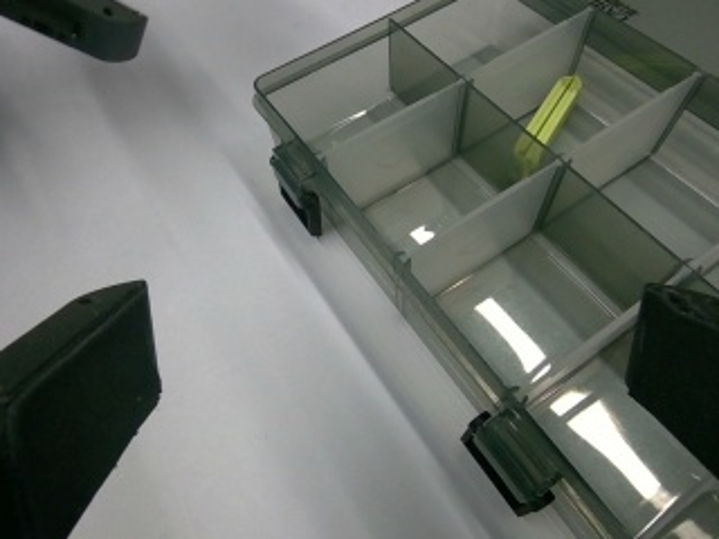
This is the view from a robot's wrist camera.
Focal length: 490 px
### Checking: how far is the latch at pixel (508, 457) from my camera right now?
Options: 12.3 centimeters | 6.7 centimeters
12.3 centimeters

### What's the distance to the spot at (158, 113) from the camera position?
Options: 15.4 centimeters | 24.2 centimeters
24.2 centimeters

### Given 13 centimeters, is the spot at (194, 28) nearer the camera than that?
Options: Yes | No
No

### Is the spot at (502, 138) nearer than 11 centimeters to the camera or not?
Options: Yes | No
No

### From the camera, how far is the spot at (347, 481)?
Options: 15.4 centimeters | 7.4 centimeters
15.4 centimeters

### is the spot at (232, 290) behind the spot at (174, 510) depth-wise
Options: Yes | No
Yes

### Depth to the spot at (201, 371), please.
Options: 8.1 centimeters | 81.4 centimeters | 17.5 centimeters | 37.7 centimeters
17.5 centimeters

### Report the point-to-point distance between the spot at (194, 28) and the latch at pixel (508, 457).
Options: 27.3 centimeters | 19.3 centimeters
27.3 centimeters

